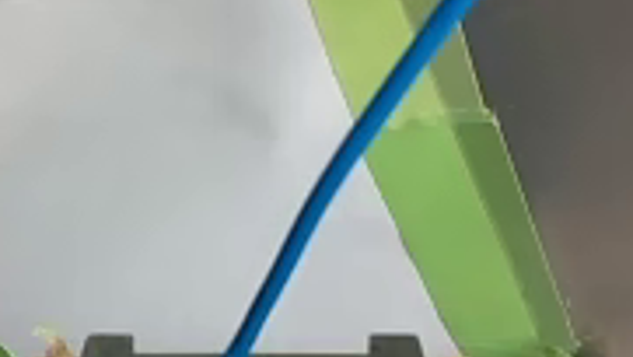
Q: which one is more distant point (501,12) or point (57,169)
A: point (57,169)
Q: depth from camera for point (540,40)
A: 278 mm
Q: In this image, is point (127,127) over 500 mm away from the camera?
A: no
